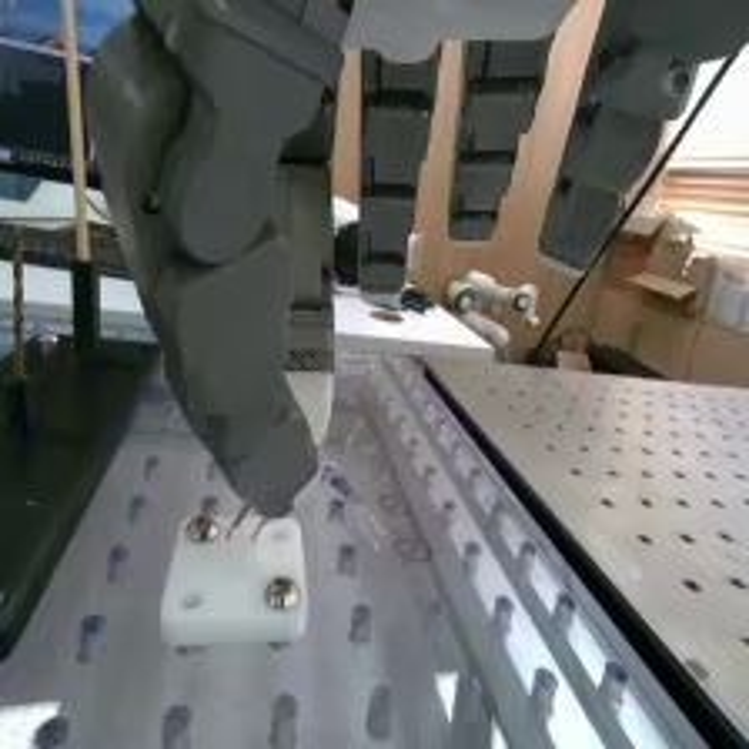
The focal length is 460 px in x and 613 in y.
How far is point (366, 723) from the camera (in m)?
0.11
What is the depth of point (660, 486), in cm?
25.5
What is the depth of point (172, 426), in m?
0.22
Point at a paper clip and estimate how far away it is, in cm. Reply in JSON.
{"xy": [239, 523], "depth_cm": 15.3}
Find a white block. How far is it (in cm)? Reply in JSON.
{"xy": [219, 626], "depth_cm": 12.4}
